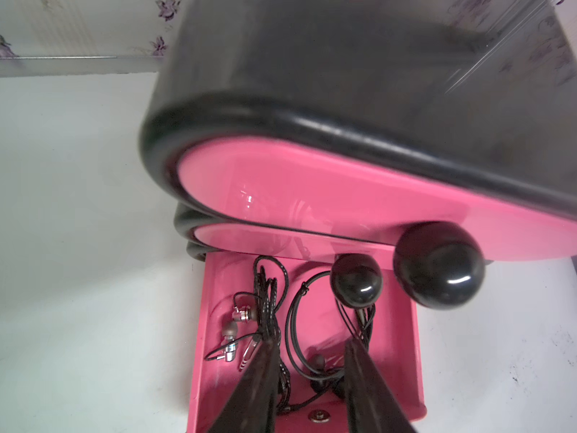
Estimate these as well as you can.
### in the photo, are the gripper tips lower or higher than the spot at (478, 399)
higher

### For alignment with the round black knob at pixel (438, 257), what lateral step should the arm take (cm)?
right by 4.0 cm

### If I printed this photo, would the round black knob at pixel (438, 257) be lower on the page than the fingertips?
no

